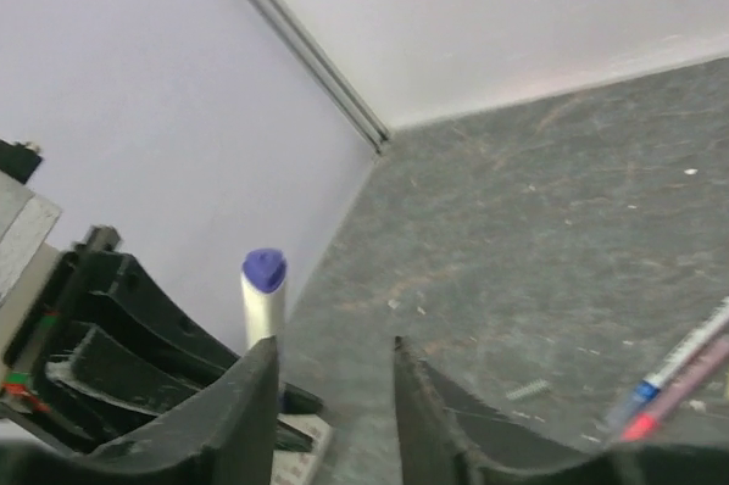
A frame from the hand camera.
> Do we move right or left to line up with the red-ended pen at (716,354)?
right
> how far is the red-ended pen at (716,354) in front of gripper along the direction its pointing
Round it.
0.11 meters
